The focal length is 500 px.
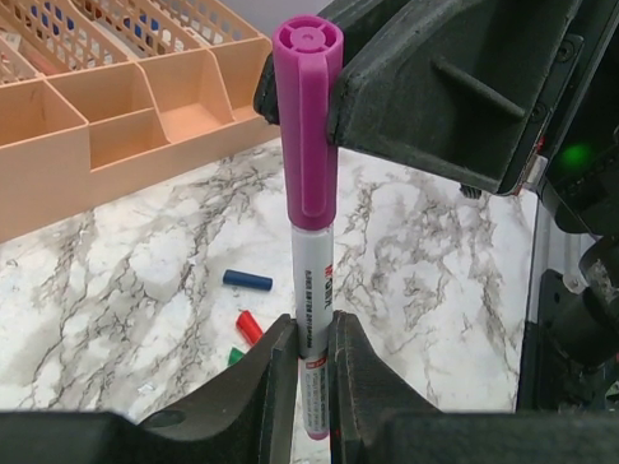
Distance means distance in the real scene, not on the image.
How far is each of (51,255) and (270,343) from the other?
0.344m

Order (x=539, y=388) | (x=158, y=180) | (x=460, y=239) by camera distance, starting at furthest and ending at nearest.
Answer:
(x=460, y=239), (x=158, y=180), (x=539, y=388)

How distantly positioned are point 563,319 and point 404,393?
1.491ft

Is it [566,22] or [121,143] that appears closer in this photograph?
[566,22]

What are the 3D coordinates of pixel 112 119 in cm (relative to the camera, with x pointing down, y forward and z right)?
(-9.5, 43.7, -16.6)

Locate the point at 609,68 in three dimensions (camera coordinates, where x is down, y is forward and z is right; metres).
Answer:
(-0.077, 0.231, 0.141)

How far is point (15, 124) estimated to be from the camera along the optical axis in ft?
1.345

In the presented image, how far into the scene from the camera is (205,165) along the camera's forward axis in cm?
52.4

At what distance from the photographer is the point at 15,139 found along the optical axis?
16.50 inches

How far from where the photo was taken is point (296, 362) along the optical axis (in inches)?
5.12

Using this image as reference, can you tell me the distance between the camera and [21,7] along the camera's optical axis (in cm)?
55.6

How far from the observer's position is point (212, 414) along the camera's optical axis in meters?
0.075

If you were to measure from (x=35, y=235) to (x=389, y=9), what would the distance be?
38.3 cm

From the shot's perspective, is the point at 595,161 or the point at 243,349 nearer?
the point at 595,161

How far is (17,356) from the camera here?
33.8cm

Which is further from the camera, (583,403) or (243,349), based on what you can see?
(583,403)

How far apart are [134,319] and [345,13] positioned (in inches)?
12.92

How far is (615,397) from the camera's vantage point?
46.5 cm

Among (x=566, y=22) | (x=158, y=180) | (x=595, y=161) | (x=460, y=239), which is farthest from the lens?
(x=460, y=239)

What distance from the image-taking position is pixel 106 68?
439 millimetres

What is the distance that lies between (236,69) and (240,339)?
1.015 ft

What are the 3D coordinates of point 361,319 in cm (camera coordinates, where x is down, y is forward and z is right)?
(7.8, 44.2, 4.6)

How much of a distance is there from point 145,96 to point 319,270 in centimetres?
39.6
